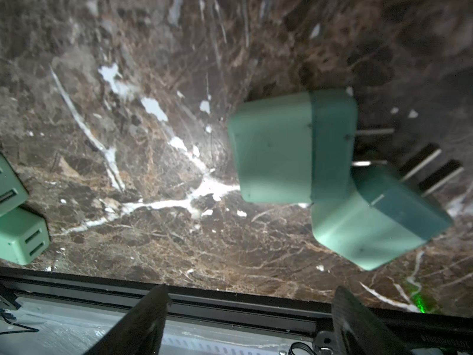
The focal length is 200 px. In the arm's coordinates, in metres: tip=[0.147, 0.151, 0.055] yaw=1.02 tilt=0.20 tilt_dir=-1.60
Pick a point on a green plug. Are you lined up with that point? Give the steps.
Green plug: at (12, 237)
Going straight down, the gripper lands at: (261, 221)
Offset right in the image ≈ -0.187 m
Offset up in the image ≈ -0.023 m
Image right, in the arm's axes = (cos(yaw), sin(yaw)) = (cos(1.02), sin(1.02)) = (0.523, 0.852)
Image up, in the arm's axes = (-sin(yaw), cos(yaw)) = (-0.852, 0.523)
Move = offset right · image right + offset up · image up = -0.187 · (0.523, 0.852) + (-0.023) · (-0.852, 0.523) = (-0.078, -0.171) m
New position = tip + move = (0.147, 0.151) + (-0.078, -0.171) = (0.069, -0.020) m
Distance to move = √((-0.078)² + (-0.171)²) = 0.188 m
Lined up (within 0.02 m)? 0.188 ≥ 0.02, so no
